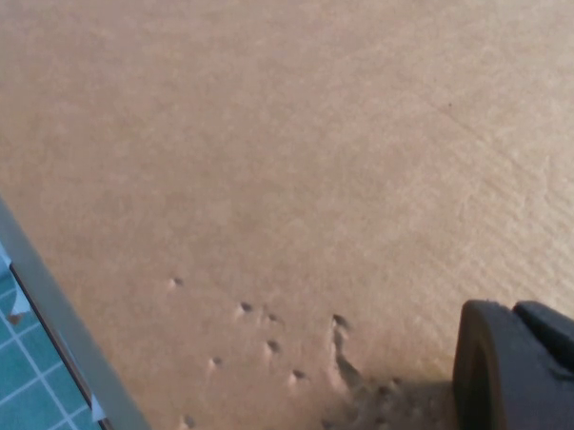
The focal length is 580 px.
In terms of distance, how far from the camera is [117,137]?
0.159 metres

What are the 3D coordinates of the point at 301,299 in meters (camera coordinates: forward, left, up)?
(0.133, -0.003, -0.019)

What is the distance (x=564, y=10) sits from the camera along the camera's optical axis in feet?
0.670

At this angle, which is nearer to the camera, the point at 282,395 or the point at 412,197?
the point at 282,395

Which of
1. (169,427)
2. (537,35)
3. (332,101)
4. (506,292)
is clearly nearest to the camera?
(169,427)

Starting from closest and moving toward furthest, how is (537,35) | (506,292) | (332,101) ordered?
(506,292), (332,101), (537,35)

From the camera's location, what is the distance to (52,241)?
0.403ft

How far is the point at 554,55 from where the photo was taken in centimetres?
18.9

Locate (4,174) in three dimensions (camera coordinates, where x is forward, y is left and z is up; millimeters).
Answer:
(151, 73, 10)

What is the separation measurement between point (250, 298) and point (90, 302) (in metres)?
0.035

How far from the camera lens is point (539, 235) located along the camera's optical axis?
0.147 meters

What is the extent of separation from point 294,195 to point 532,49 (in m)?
0.100

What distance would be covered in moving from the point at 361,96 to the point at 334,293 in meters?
0.067

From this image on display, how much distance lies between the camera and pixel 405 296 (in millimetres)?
135

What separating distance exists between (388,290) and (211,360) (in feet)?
0.143

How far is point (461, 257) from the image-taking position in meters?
0.142

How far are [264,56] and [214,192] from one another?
55 millimetres

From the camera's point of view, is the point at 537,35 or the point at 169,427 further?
the point at 537,35

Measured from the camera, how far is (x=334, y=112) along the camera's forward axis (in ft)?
0.552

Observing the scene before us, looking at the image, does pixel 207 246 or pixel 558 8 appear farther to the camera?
pixel 558 8

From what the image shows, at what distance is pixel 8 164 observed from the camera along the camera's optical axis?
0.153 m

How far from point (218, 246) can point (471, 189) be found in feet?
0.224

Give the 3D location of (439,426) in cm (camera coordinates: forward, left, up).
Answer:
(11.9, -3.1, -4.3)
